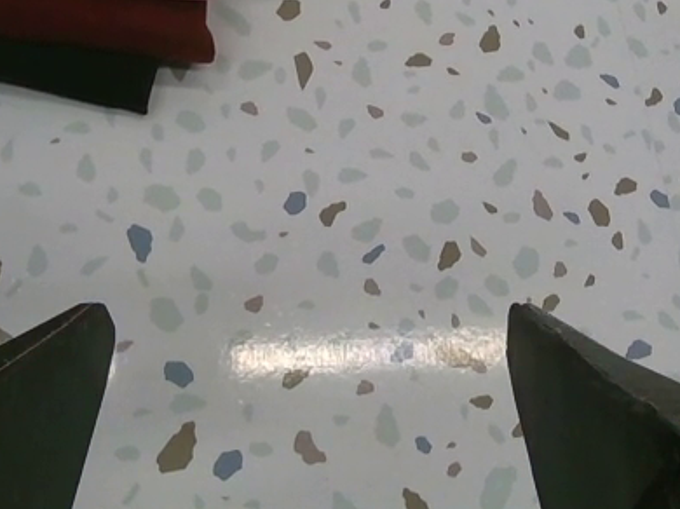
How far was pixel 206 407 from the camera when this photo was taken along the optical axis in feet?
1.145

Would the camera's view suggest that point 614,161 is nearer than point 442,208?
No

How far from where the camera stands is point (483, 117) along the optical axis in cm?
43.8

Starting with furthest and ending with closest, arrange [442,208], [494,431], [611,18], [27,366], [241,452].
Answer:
[611,18]
[442,208]
[494,431]
[241,452]
[27,366]

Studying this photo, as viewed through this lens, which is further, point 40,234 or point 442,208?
point 442,208

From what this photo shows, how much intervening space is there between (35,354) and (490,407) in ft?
1.010

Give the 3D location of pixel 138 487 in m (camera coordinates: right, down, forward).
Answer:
(-0.096, 0.110, 0.332)

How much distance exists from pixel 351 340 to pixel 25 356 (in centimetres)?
27.3

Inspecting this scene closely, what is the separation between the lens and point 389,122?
422mm

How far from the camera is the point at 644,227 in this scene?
439mm

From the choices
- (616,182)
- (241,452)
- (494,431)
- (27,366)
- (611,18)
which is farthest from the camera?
(611,18)

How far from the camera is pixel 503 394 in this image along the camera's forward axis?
0.385 metres

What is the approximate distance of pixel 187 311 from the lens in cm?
36.1

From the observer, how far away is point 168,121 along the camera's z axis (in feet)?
1.280

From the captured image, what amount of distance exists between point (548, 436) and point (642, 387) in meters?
0.029

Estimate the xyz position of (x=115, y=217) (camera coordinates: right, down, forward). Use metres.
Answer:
(-0.121, -0.021, 0.367)

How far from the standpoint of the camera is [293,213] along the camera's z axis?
1.279 ft

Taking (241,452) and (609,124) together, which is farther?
(609,124)

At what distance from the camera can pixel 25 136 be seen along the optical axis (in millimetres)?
369

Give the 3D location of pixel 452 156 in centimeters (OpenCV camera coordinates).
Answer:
(7.1, -6.2, 42.4)

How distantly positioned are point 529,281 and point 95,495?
26.2 centimetres

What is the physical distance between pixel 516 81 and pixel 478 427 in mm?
230

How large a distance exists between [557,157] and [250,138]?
0.200 m
